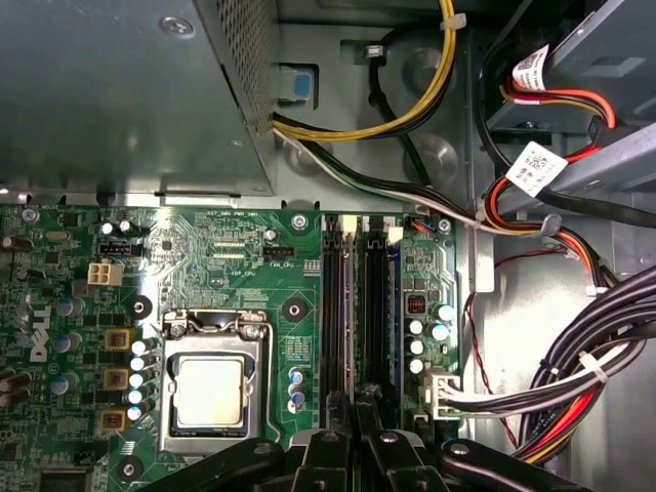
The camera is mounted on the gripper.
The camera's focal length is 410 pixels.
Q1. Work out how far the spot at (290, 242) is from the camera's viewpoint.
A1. 20.2 centimetres

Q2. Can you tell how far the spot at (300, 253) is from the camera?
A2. 20.2 centimetres

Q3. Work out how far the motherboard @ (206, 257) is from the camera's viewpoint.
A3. 20.0 centimetres

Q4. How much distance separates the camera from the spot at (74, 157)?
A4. 15.5 centimetres

